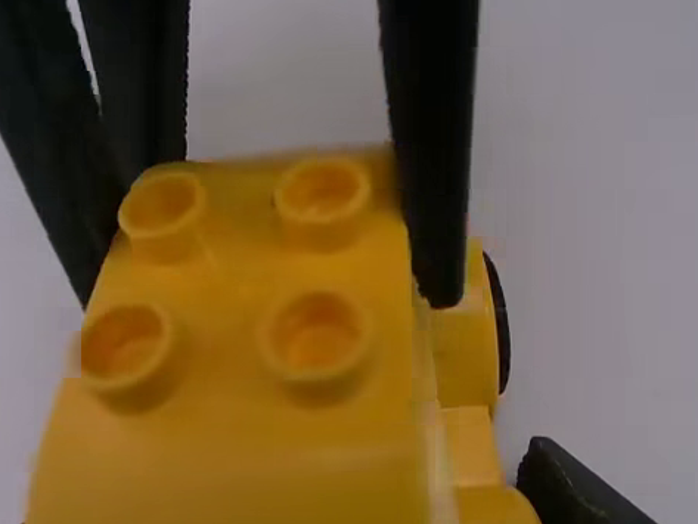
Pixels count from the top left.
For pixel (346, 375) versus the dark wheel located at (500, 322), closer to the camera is pixel (346, 375).
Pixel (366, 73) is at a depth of 17.3 cm.
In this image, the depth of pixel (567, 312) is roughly 12.1 cm.
